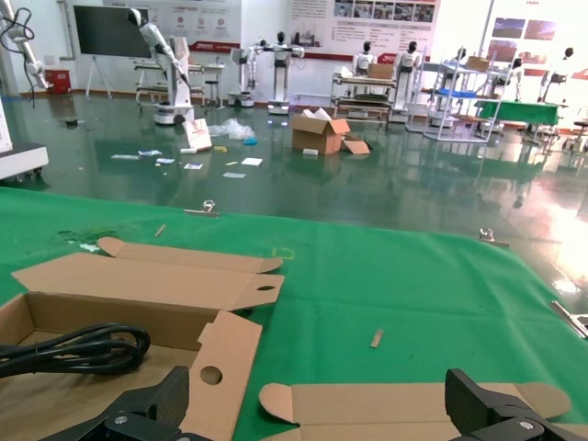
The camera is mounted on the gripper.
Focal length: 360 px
farther from camera: the spot at [401, 188] than the spot at [428, 227]? True or false?
True

What's the camera's distance to the plain lid at pixel [413, 404]?
Approximately 0.35 m

From where this photo was taken, how far away is the spot at [9, 325]?
Approximately 0.38 m

Depth check: which is nearer the camera, the holed carton at pixel [139, 286] or the spot at [188, 151]?
The holed carton at pixel [139, 286]

Camera-to-spot at [432, 397] range?
Approximately 0.36 m

Compute the depth of the spot at [150, 197] in camera coordinates.
Approximately 2.73 m

